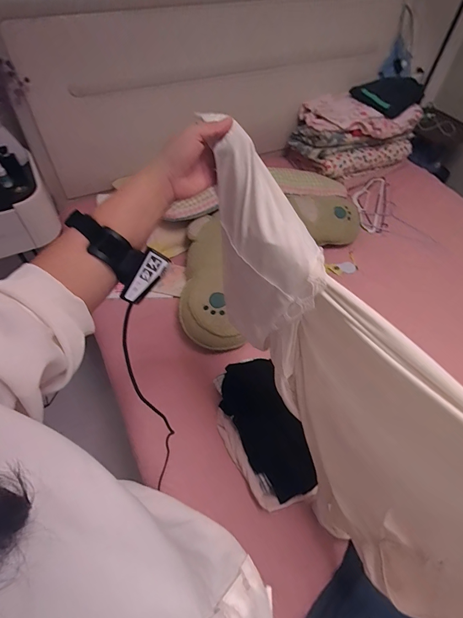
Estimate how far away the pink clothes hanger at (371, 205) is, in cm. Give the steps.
Edges: (373, 177), (373, 233)
True size ≈ 26.0 cm
Size in the image = 233 - 177 = 56 px
Focal length ≈ 330 px
Depth = focal length * true size / size in the image = 330 * 26.0 / 56 = 153.2 cm
